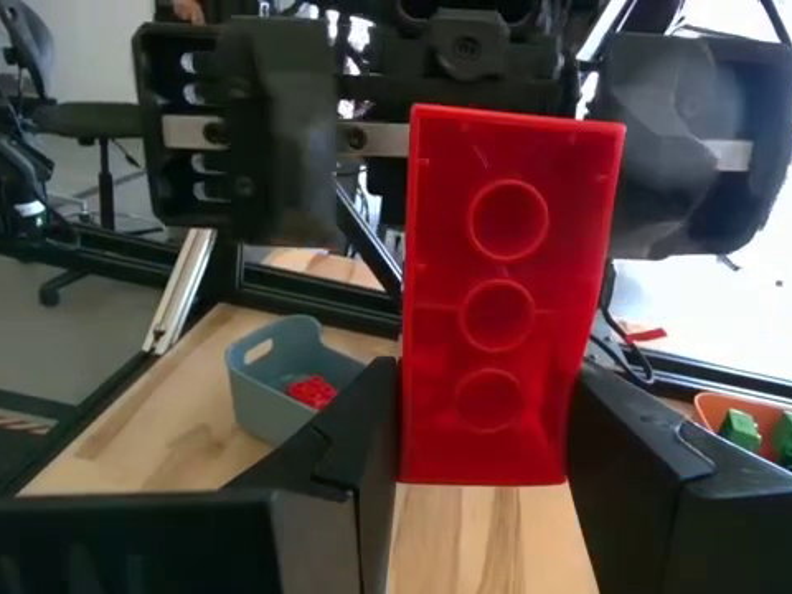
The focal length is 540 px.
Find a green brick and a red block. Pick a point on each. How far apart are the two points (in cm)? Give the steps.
Green brick: at (741, 428), depth ≈ 43.3 cm
Red block: at (513, 174), depth ≈ 7.9 cm
Gap across the image ≈ 26.6 cm
Depth gap = 43.3 − 7.9 = 35.4 cm
Distance = √(gap across the image² + depth gap²) = √(26.6² + 35.4²) = 44.3 cm
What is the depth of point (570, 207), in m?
0.081
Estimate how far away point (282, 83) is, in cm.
13.7
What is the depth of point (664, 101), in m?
0.144
